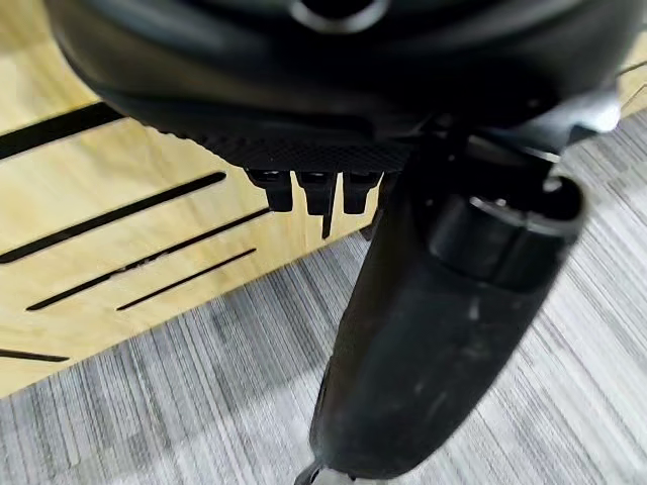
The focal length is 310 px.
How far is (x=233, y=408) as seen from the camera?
575 millimetres

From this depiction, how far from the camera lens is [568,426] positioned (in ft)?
1.95

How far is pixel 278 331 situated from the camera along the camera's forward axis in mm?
629

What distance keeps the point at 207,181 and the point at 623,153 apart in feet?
3.52

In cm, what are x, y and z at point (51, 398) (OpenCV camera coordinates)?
(-53.7, 26.6, 56.2)

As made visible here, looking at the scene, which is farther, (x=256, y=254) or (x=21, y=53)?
(x=256, y=254)

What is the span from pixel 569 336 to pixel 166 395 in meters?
0.82

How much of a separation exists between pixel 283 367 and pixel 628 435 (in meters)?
0.69

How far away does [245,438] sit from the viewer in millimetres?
559

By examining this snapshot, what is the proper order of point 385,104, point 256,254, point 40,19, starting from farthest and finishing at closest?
point 256,254, point 40,19, point 385,104

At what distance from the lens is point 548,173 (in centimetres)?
5.1

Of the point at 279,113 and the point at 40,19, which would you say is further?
the point at 40,19

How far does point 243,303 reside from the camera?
2.117 feet

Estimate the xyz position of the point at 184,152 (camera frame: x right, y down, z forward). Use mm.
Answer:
(-124, -82, 244)

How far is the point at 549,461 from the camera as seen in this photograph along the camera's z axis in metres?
0.57

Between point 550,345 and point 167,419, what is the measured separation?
77.1 cm

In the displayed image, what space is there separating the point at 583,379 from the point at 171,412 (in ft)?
2.66

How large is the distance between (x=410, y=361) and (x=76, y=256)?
0.34m

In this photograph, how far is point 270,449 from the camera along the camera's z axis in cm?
55.4

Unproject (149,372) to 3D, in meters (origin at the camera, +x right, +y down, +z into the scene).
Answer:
(-0.368, 0.225, 0.590)

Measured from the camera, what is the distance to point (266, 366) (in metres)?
0.60

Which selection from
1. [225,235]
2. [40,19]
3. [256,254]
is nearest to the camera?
[40,19]

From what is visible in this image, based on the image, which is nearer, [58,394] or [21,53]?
[21,53]
